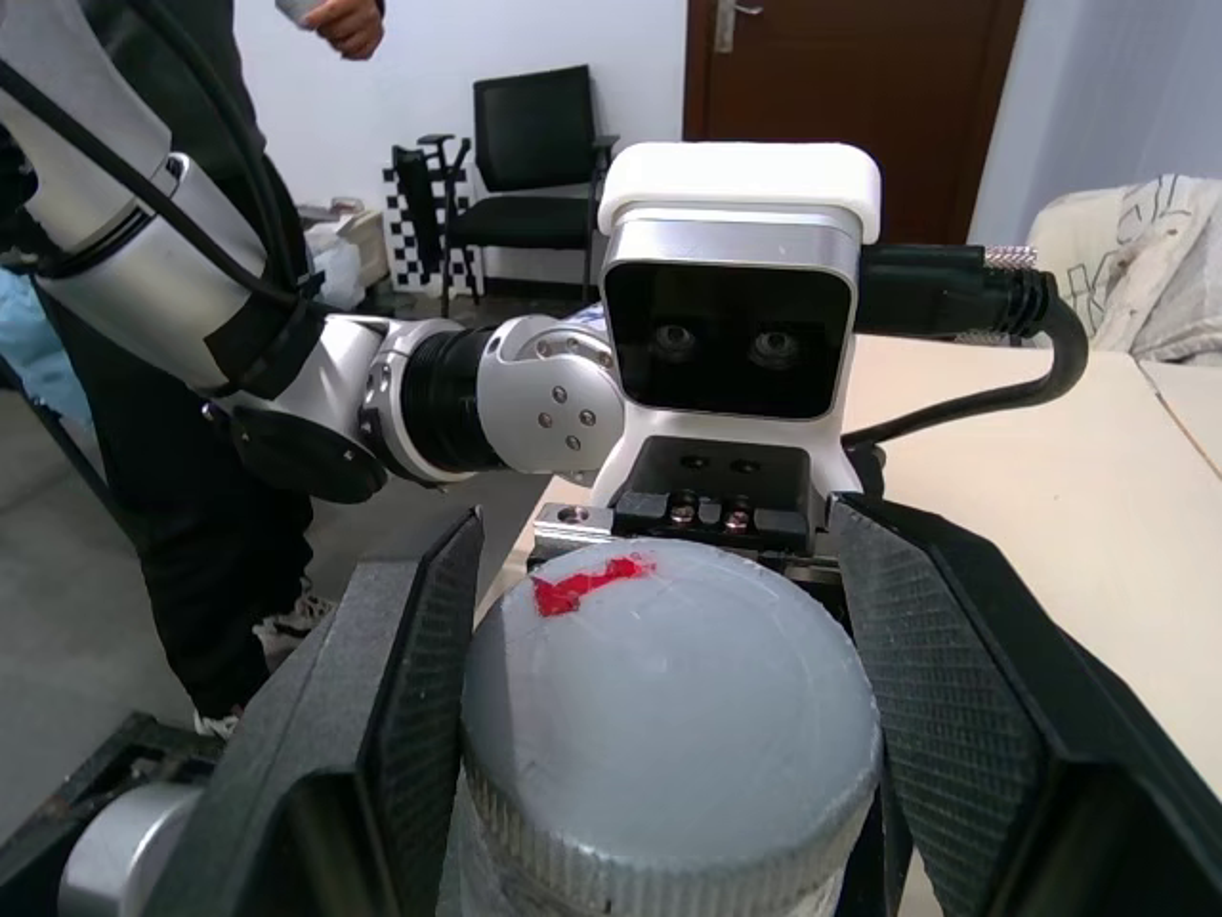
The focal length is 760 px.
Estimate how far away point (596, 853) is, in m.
0.07
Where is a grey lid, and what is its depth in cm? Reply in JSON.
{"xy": [667, 715], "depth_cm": 8.0}
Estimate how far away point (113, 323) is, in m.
0.26
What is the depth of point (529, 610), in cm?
9.2
